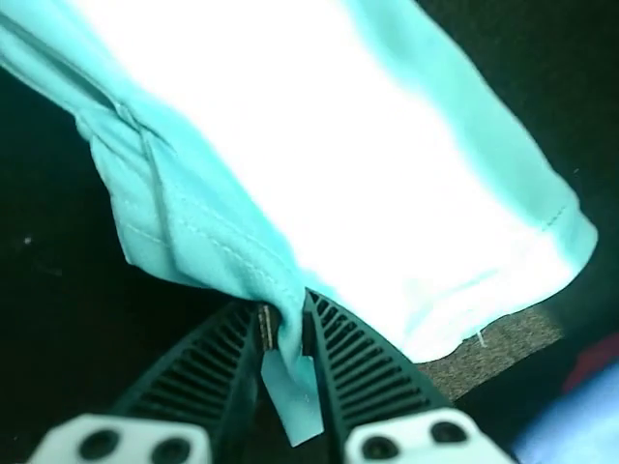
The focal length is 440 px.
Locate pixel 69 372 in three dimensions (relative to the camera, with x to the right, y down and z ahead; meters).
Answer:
(-0.110, 0.068, 0.205)

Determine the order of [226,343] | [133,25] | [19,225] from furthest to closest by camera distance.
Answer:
[19,225]
[133,25]
[226,343]

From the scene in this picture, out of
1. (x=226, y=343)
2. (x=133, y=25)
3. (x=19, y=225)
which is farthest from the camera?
(x=19, y=225)

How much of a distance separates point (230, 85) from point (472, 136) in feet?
0.289

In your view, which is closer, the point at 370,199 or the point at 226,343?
the point at 226,343

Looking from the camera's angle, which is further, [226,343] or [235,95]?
[235,95]

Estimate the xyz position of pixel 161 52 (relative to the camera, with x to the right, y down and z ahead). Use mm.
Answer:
(-46, -56, 142)

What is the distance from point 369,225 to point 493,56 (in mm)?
77

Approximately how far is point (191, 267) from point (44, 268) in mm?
96

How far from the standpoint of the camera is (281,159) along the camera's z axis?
15.5 centimetres

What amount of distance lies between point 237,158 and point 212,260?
40 millimetres

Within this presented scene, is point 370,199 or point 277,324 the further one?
point 370,199

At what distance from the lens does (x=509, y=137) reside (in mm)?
162

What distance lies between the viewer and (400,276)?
0.549ft

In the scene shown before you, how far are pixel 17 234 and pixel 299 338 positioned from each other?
5.24 inches

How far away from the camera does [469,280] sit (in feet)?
0.550

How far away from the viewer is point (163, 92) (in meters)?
0.144

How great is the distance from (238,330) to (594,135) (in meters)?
0.157

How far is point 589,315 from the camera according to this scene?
7.86 inches

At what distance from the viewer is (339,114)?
157 millimetres

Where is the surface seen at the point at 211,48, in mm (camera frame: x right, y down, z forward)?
(-31, -59, 146)

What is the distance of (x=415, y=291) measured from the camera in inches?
6.59

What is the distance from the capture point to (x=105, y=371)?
206 millimetres
